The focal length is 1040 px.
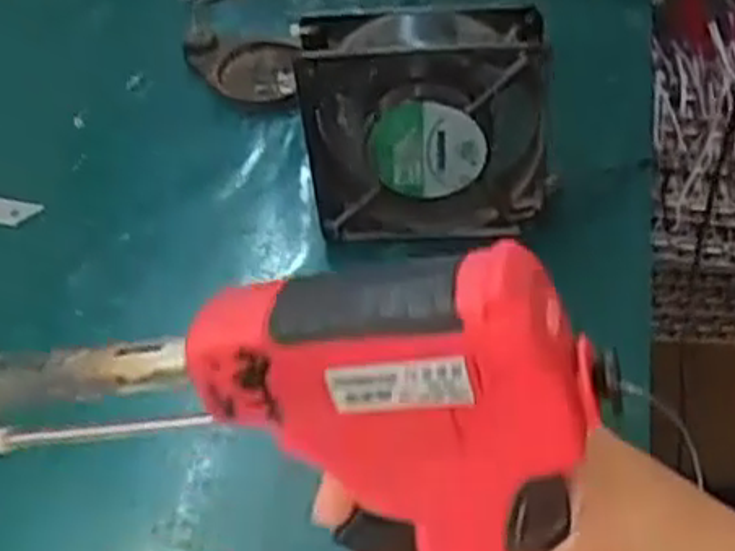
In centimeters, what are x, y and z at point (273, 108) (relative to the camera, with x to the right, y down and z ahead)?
(-5.7, -10.3, 64.8)

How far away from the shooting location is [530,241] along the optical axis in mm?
578

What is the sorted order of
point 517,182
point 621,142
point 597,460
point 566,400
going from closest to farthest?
point 566,400 → point 597,460 → point 517,182 → point 621,142

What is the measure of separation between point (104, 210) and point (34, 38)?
0.685 ft

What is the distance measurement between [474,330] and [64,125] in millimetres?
489

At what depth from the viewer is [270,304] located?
24.1 centimetres

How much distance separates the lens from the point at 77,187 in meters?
0.607

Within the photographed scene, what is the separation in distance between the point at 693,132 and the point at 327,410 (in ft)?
2.807

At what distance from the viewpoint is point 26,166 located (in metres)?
0.641

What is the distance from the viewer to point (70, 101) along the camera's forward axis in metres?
0.669

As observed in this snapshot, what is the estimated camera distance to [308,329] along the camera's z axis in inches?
9.19

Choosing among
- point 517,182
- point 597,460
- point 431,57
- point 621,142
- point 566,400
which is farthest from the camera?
point 621,142

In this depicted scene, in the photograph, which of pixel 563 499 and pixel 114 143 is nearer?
pixel 563 499

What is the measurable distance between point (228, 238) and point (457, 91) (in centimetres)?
16.2

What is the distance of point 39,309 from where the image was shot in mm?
550

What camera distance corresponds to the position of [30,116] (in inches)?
26.59

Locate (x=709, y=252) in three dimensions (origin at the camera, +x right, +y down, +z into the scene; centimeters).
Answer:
(32.5, -2.2, 97.0)

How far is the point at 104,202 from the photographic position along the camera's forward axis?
60.0 centimetres

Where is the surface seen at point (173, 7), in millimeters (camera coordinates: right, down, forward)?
(-136, -189, 748)

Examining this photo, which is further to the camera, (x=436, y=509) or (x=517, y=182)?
(x=517, y=182)

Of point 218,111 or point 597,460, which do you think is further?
point 218,111

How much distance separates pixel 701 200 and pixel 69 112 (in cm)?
58.6

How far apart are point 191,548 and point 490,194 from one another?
0.760ft
